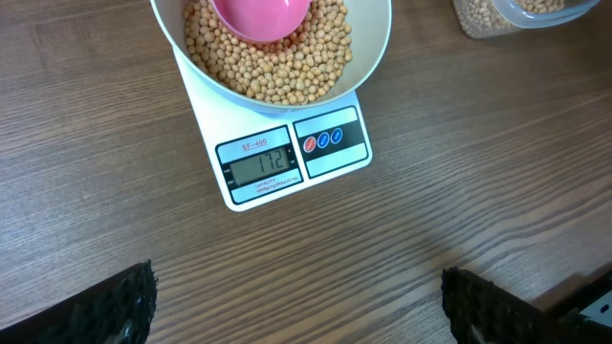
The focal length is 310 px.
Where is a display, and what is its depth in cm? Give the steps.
Position in the image: (266, 163)
Endpoints: (233, 175), (286, 157)
Size in pixels = √((286 − 233)² + (175 − 157)²) = 56 px
Physical size ≈ 5.0 cm
Depth = focal length × physical size / size in pixels = 310 × 5.0 / 56 = 27.7 cm
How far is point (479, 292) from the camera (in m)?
0.082
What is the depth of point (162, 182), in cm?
27.2
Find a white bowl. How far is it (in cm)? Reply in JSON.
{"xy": [368, 17], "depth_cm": 24.7}
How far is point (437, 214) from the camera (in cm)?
34.8
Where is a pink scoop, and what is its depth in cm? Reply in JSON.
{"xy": [262, 20], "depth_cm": 26.7}
